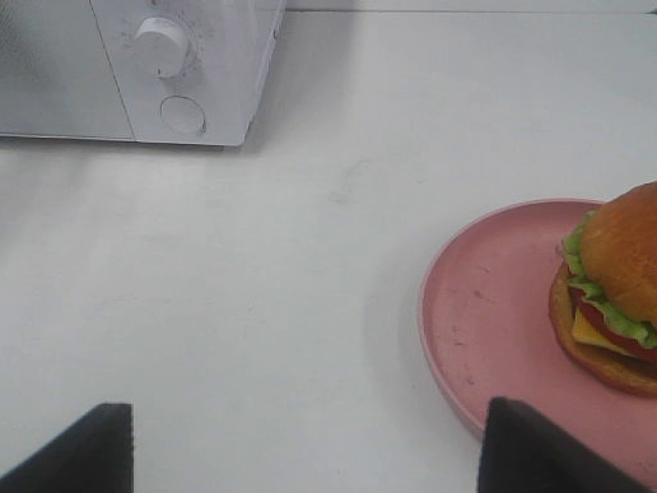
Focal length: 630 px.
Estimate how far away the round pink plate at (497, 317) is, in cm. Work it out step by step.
Actual size ~ 18.3 cm
Edges: (473, 223), (630, 473)
Apparent size = sqrt((630 - 473)**2 + (473 - 223)**2) = 295 px
Depth = focal length * actual size / apparent size = 630 * 18.3 / 295 = 39.1 cm
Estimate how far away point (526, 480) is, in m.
0.100
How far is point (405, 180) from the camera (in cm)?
50.5
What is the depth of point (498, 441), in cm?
11.2
